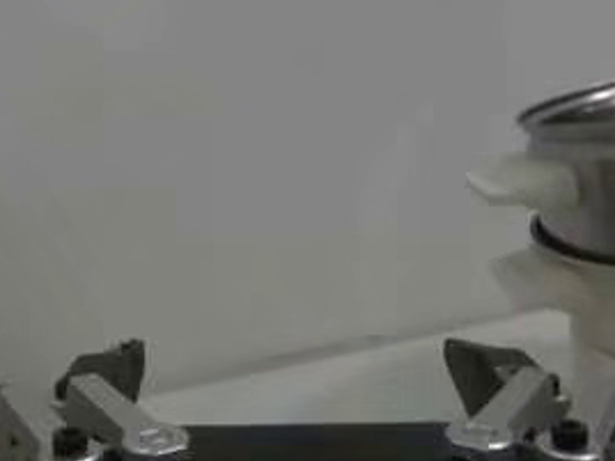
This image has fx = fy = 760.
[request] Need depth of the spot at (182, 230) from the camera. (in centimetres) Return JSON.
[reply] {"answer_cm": 74.7}
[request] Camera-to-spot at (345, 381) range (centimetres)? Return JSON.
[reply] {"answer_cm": 69.4}
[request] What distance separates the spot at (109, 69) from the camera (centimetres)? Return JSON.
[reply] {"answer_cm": 71.0}
